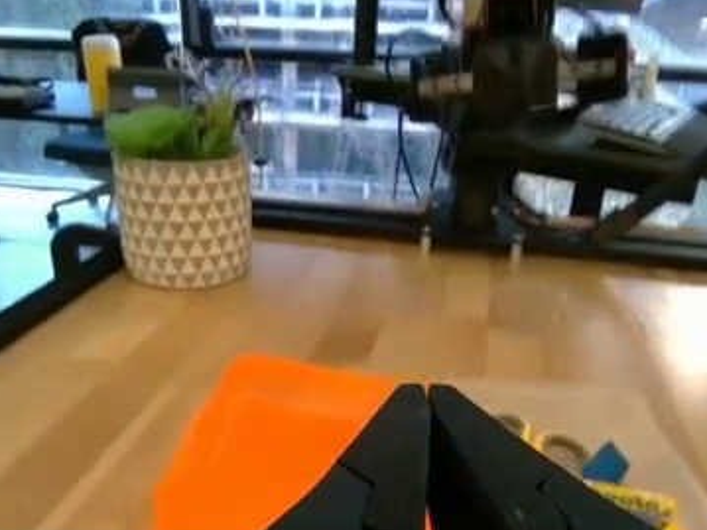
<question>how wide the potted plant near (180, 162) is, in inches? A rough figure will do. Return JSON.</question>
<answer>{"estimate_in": 5}</answer>
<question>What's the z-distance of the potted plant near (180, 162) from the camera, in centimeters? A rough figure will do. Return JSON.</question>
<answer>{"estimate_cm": 58}</answer>
